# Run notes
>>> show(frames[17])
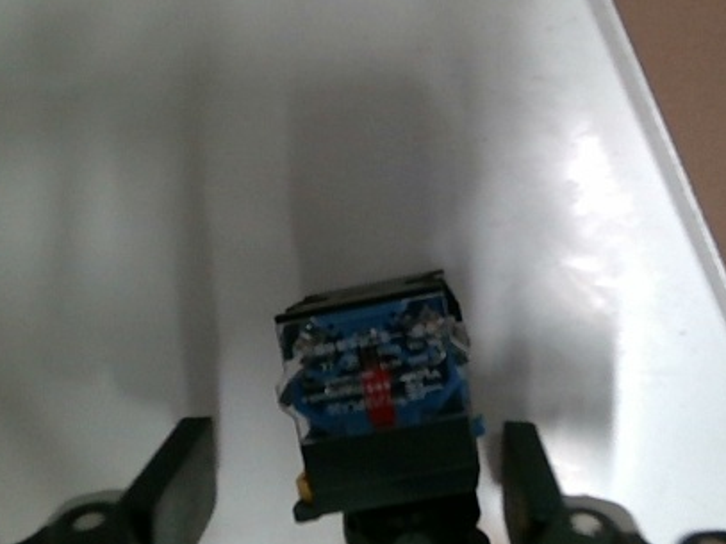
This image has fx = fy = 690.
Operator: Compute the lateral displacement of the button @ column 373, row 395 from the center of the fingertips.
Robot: 0.4 centimetres right
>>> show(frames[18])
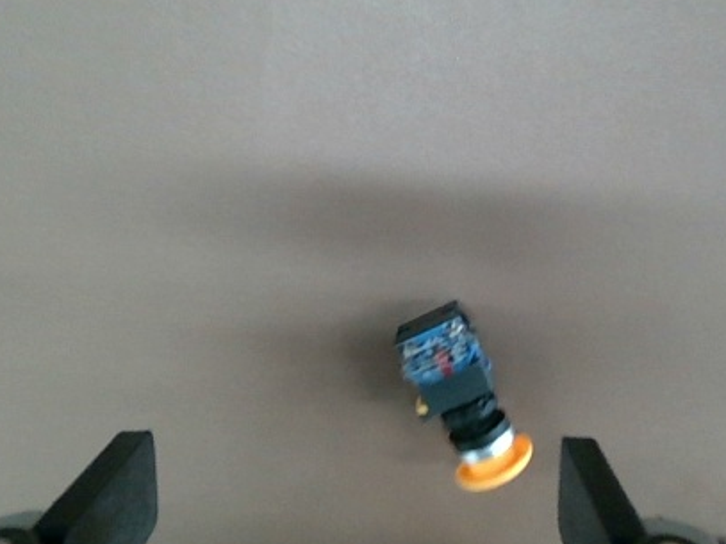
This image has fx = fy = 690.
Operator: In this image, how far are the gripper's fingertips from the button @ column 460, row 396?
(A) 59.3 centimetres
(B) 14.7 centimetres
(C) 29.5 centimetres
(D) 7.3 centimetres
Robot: (B) 14.7 centimetres
